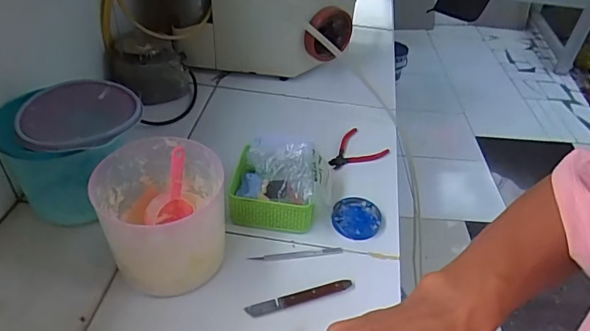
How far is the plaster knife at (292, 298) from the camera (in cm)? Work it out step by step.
Edge pixels: (247, 313), (352, 282)
Real size across the line of sight ≈ 15.0 cm
Size in the image = √((352 − 247)² + (313 − 282)²) = 109 px
Focal length ≈ 450 px
Distance from the camera = focal length × real size ÷ size in the image = 450 × 15.0 ÷ 109 = 61.9 cm
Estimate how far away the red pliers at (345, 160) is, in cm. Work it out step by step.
Edge pixels: (346, 132), (384, 156)
Real size across the line of sight ≈ 8.4 cm
Size in the image = √((384 − 346)² + (156 − 132)²) = 45 px
Distance from the camera = focal length × real size ÷ size in the image = 450 × 8.4 ÷ 45 = 84.0 cm
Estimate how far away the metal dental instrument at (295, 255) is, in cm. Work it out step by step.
Edge pixels: (250, 260), (343, 249)
Real size across the line of sight ≈ 13.9 cm
Size in the image = √((343 − 250)² + (260 − 249)²) = 94 px
Distance from the camera = focal length × real size ÷ size in the image = 450 × 13.9 ÷ 94 = 66.5 cm
